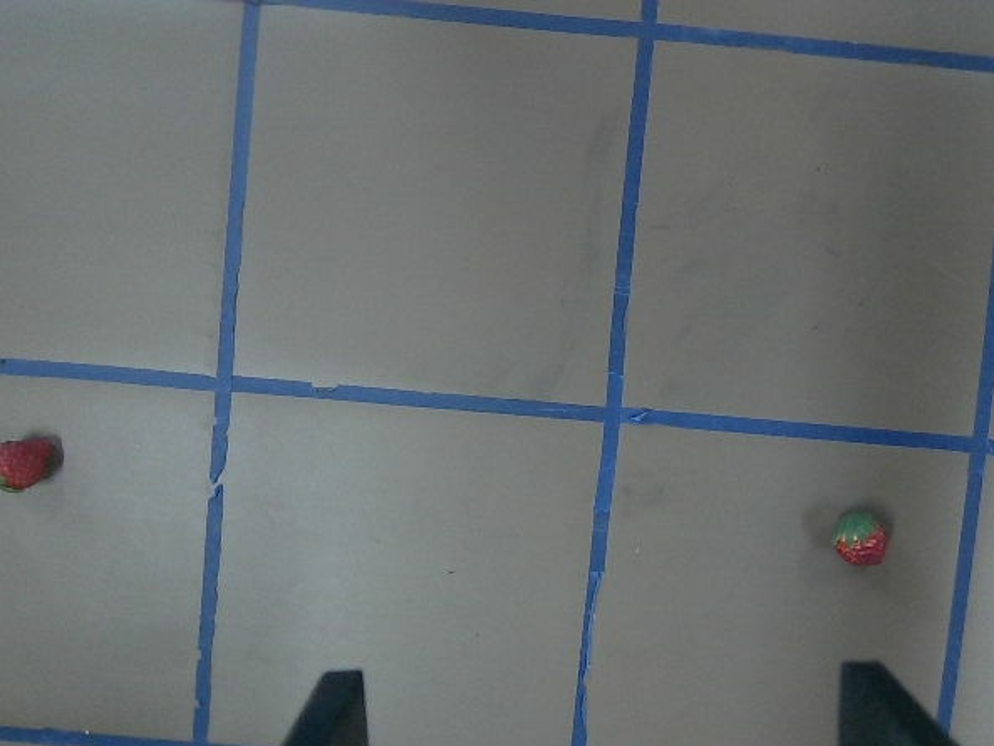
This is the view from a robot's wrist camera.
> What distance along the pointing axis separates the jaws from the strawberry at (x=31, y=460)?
30.1 centimeters.
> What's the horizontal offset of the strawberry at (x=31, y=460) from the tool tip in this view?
That's 31.9 centimeters left.
